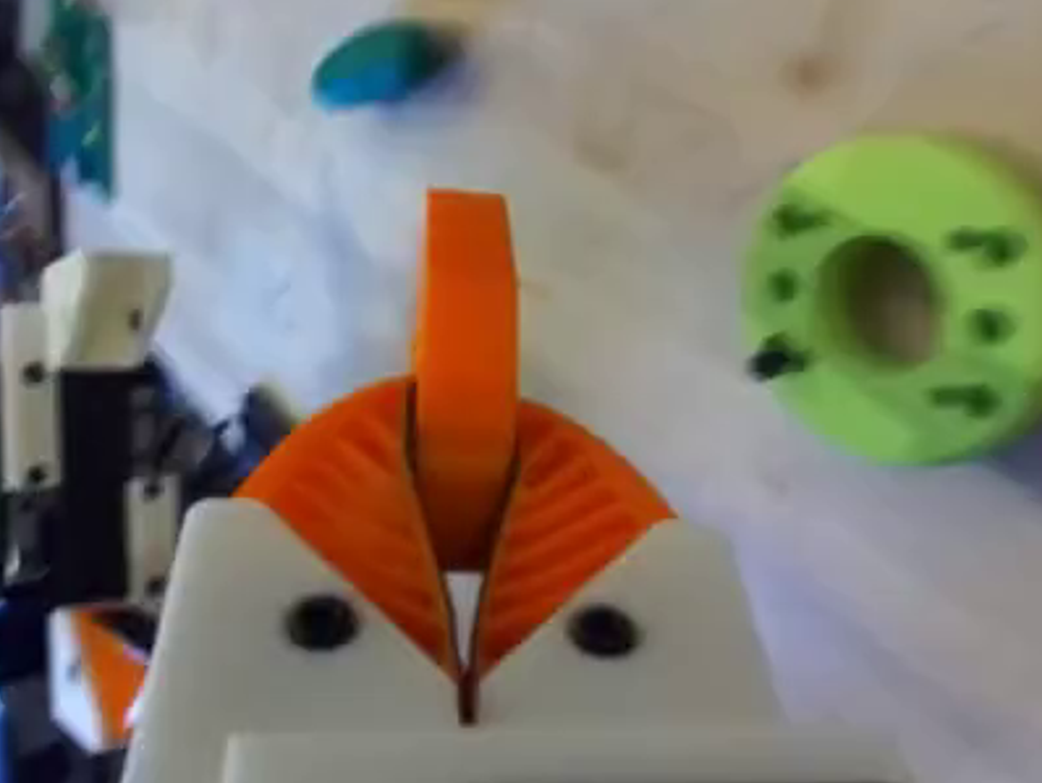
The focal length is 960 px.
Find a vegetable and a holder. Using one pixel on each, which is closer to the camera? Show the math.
Vegetable: pixel (380, 64), depth ≈ 40.3 cm
Holder: pixel (100, 305), depth ≈ 35.5 cm
Compare the depths: 35.5 < 40.3
Closer to the camera: holder
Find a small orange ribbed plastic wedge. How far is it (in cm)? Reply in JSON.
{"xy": [464, 333], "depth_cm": 16.0}
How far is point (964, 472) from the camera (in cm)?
25.8
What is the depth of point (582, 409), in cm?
38.0
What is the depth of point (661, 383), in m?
0.344
